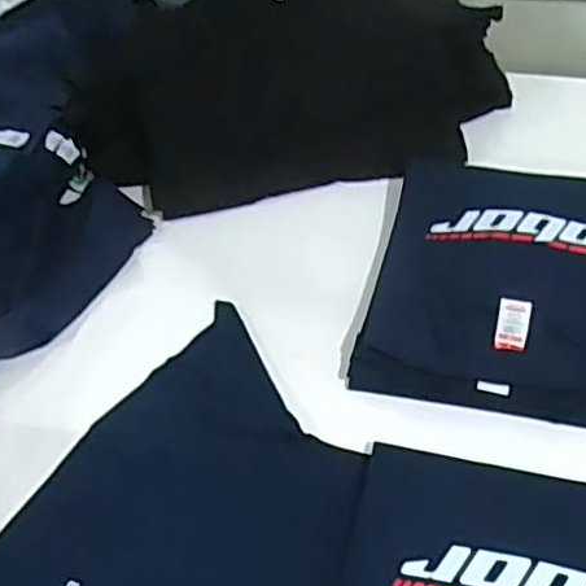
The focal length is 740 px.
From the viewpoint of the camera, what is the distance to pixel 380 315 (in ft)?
2.611

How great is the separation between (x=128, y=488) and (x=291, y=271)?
1.053ft

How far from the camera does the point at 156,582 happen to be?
65.7cm

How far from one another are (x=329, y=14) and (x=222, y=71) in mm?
173

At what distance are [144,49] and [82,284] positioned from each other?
1.190 ft

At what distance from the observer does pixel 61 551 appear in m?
0.679

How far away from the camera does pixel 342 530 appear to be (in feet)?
2.177

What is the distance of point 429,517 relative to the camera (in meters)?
0.660

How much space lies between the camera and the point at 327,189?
99.7 centimetres

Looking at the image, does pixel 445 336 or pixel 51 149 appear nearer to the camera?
pixel 445 336

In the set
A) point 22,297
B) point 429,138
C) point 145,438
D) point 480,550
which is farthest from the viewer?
point 429,138

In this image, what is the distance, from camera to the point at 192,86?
1.041m

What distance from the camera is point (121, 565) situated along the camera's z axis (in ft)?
2.194

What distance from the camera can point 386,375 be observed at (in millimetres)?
761

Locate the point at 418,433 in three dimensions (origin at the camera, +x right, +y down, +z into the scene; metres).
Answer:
(0.122, 0.137, 0.719)

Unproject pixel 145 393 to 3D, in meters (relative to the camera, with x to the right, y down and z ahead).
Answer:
(-0.155, 0.106, 0.784)

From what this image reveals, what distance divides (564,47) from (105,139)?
798 millimetres

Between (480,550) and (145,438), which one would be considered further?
(145,438)

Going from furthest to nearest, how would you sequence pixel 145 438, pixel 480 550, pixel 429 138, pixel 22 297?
pixel 429 138
pixel 22 297
pixel 145 438
pixel 480 550

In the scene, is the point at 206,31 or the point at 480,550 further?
the point at 206,31

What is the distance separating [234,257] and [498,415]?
1.231 ft

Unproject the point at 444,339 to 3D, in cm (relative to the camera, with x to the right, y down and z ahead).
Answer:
(15.6, 4.8, 75.8)

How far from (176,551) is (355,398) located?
0.747 ft
